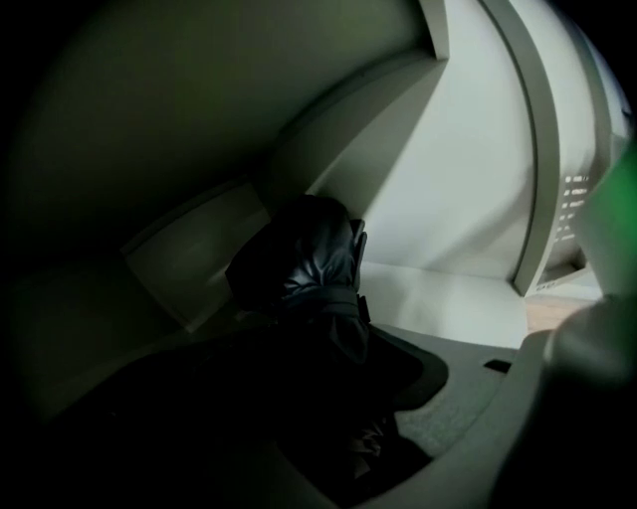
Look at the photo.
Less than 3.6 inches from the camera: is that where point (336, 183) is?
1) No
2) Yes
1
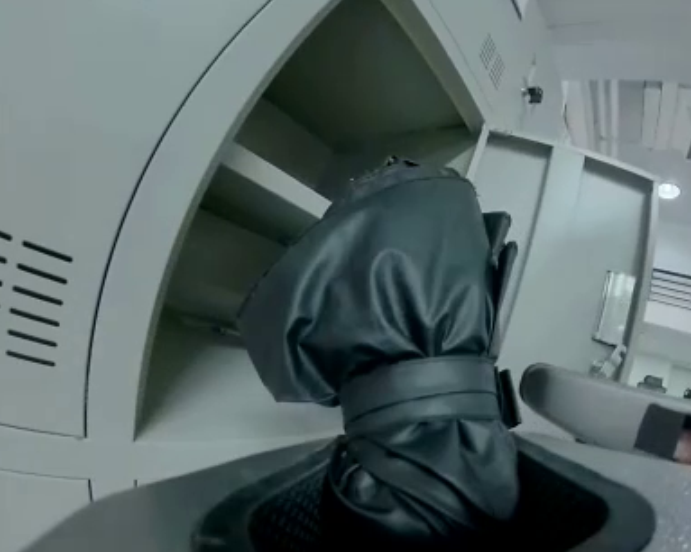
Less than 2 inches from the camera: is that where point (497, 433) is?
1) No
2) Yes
1
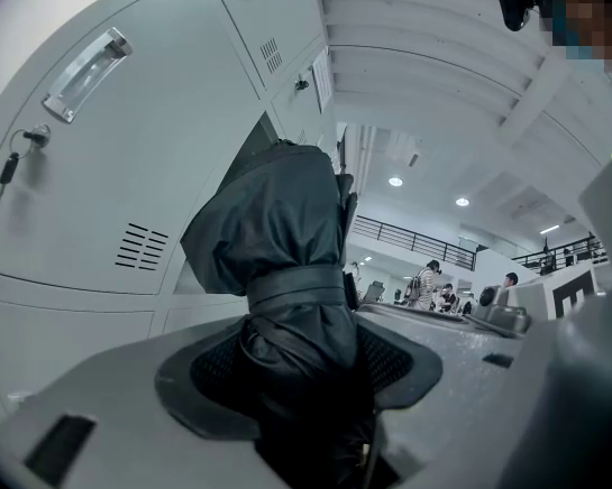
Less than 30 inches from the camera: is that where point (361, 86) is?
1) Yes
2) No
2
